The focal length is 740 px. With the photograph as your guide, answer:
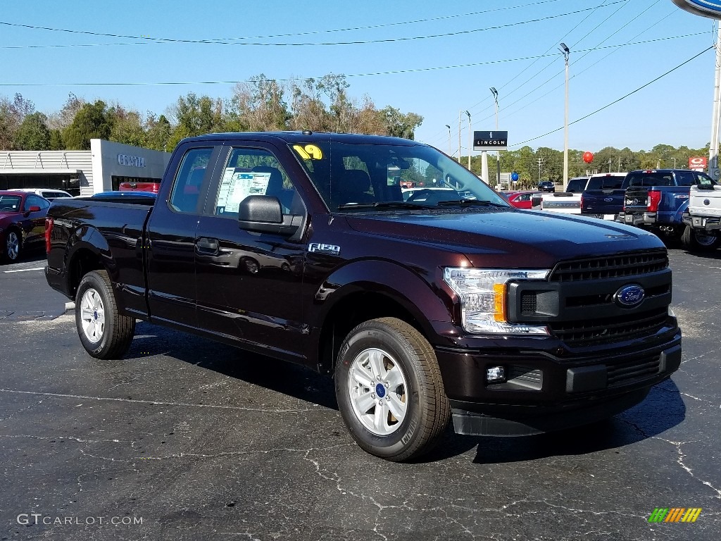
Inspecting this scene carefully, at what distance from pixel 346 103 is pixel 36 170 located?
27.9 m

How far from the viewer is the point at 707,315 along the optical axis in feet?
29.0

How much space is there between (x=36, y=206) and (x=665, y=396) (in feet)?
51.3

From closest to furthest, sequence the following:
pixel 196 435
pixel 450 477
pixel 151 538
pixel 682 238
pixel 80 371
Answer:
1. pixel 151 538
2. pixel 450 477
3. pixel 196 435
4. pixel 80 371
5. pixel 682 238

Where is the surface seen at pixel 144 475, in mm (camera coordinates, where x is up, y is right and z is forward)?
(-1143, -1206, 4109)

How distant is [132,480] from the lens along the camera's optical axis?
403 centimetres

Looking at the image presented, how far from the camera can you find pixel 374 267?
419cm

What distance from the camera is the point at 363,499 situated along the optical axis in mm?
3756

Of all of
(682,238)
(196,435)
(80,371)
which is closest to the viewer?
(196,435)

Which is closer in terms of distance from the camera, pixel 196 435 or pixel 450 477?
pixel 450 477

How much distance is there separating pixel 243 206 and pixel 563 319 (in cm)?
211

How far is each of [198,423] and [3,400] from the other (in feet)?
5.66

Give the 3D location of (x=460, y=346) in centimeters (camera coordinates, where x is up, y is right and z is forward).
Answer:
(-39, 51, 377)

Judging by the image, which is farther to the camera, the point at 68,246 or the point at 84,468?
the point at 68,246

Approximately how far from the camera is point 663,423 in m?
4.98

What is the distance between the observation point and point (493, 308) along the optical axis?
3.77 m

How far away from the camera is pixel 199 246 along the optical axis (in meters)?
5.37

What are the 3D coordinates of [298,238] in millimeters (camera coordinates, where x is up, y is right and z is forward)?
(204, -397, 4691)

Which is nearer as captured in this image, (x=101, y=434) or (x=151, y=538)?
(x=151, y=538)

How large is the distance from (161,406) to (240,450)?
1222 mm

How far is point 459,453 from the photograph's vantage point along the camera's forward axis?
4.44m

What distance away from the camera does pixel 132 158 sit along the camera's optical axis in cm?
5294

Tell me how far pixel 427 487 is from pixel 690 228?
48.3 ft
